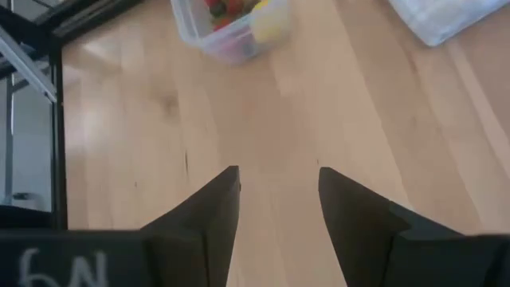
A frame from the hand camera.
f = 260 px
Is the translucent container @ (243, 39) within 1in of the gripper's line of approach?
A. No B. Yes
A
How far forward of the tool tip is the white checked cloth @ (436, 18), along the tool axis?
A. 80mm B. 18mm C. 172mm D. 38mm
C
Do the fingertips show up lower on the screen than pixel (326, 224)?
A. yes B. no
B
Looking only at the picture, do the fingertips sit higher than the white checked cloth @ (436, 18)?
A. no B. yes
A
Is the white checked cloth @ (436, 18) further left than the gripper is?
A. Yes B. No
B
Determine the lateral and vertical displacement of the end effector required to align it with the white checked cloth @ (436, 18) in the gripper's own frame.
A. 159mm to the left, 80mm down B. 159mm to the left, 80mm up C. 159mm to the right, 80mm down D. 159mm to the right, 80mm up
D
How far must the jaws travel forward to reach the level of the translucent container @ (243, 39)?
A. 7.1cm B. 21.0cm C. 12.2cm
B
